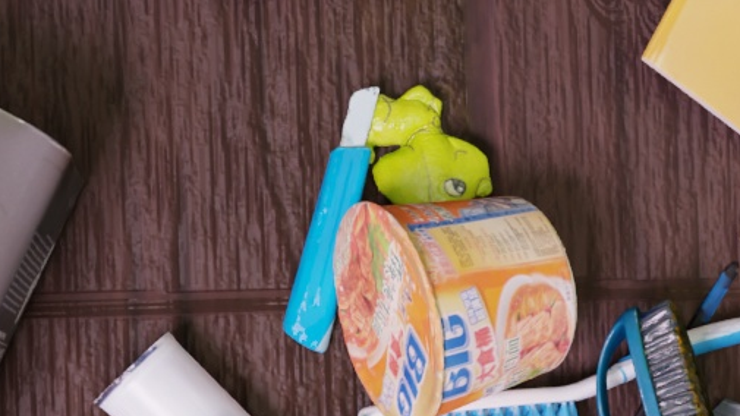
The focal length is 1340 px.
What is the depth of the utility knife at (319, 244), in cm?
92.0
